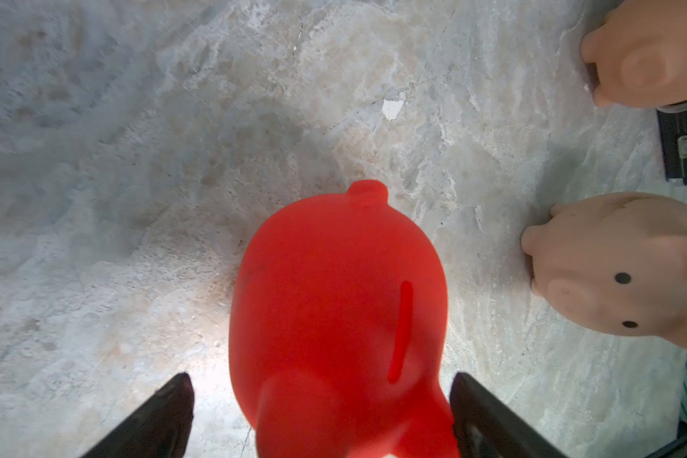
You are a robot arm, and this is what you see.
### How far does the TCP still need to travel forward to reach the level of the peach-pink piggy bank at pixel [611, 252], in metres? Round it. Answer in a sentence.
Along where the gripper points, the separation between its tips and the peach-pink piggy bank at pixel [611, 252] is 0.10 metres.

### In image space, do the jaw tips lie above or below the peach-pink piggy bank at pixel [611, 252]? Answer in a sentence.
The jaw tips appear below the peach-pink piggy bank at pixel [611, 252] in the camera image.

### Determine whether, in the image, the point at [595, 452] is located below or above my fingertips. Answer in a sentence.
In the image, the point at [595, 452] is below the fingertips.

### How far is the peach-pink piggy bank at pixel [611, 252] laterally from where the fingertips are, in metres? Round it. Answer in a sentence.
In the left-right direction, the peach-pink piggy bank at pixel [611, 252] is displaced from the claw by 0.22 metres right.

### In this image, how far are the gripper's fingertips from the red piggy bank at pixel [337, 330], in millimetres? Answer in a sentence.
The separation between the fingertips and the red piggy bank at pixel [337, 330] measures 22 millimetres.

